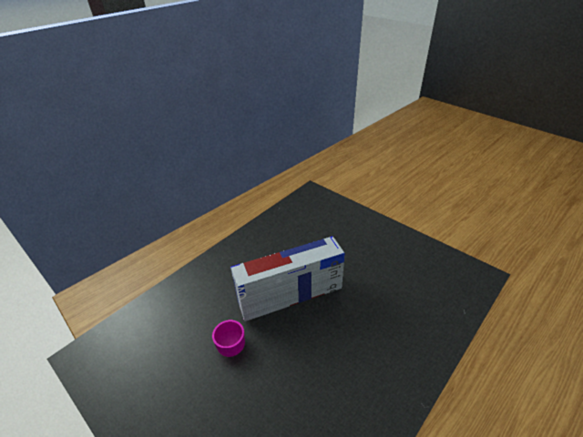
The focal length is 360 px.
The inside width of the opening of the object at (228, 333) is 0.036 meters.
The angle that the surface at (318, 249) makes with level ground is 0 deg.
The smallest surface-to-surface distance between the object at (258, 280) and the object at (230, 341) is 0.016 meters.
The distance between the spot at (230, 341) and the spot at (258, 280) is 0.091 meters.
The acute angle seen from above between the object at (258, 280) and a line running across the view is 21 deg.
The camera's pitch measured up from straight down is 50 deg.
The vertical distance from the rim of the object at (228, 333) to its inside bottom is 0.020 meters.
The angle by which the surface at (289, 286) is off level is 90 deg.
